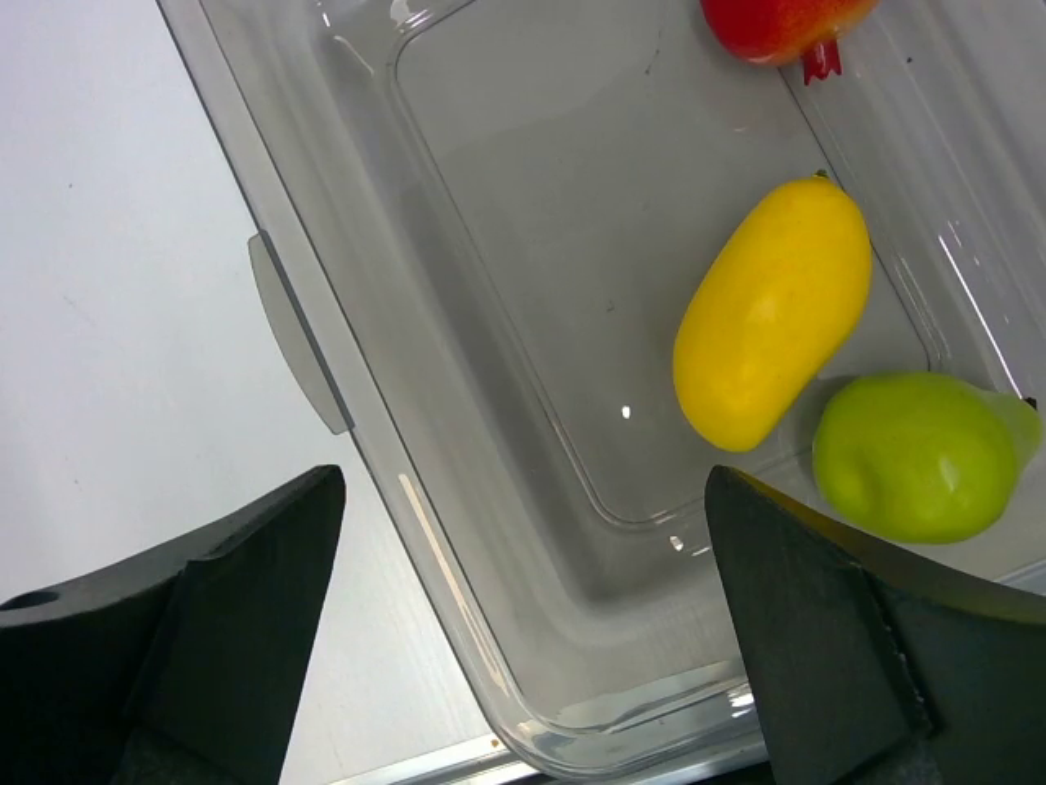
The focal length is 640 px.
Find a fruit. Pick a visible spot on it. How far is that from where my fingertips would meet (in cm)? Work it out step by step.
Where the fingertips would meet: at (521, 483), depth ≈ 14.9 cm
Fruit: at (778, 301), depth ≈ 25.9 cm
Ahead = object depth − fingertip depth = 25.9 − 14.9 = 11.0 cm
Right of the fingertips ≈ 10.3 cm
Down from the fingertips ≈ -5.9 cm
Total distance = √(ahead² + right² + down²) = √(11.0² + 10.3² + (-5.9)²) = 16.2 cm
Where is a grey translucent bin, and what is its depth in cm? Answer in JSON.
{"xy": [496, 188], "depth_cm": 33.7}
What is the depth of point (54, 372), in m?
0.381
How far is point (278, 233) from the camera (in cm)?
26.2
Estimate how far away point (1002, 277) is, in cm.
29.7
